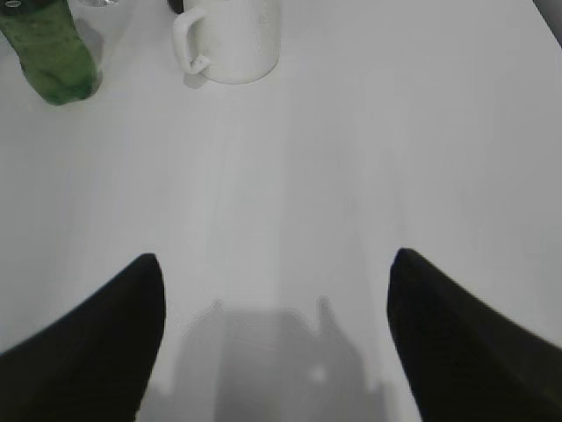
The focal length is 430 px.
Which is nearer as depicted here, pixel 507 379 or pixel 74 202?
pixel 507 379

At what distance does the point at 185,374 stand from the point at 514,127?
31.8 centimetres

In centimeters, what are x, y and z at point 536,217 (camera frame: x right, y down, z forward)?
(18.3, 1.6, 31.4)

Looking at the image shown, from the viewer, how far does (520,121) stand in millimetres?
367

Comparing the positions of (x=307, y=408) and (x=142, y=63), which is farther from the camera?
(x=142, y=63)

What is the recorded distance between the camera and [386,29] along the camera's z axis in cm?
44.4

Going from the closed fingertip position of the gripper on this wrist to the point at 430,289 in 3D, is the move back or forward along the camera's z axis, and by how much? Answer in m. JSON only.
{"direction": "back", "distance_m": 0.027}

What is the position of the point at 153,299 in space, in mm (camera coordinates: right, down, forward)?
(-33, 26, 110)

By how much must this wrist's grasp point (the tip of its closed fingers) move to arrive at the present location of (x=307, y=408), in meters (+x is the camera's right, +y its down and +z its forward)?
(0.015, 0.095, 0.125)

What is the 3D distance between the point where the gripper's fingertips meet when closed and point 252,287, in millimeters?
171

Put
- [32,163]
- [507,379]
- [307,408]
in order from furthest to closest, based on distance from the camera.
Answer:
[32,163] → [307,408] → [507,379]

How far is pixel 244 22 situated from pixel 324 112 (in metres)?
0.102

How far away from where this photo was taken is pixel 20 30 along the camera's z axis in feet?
1.091

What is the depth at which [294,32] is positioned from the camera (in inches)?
17.58

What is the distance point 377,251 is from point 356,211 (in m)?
0.035

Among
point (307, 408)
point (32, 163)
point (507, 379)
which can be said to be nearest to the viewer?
point (507, 379)

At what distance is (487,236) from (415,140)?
97 millimetres

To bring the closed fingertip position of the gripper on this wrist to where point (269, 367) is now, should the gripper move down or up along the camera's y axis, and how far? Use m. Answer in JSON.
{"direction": "down", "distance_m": 0.078}

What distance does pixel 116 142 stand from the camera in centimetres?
36.6

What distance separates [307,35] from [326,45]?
2.4 cm

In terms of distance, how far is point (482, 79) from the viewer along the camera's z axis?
398 millimetres

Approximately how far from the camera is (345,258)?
11.72 inches

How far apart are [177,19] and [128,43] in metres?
0.124

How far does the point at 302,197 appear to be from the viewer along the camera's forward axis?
12.89 inches

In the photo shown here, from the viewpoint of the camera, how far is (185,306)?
28.1 cm

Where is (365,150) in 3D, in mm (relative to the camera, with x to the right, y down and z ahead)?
(68, -36, 353)
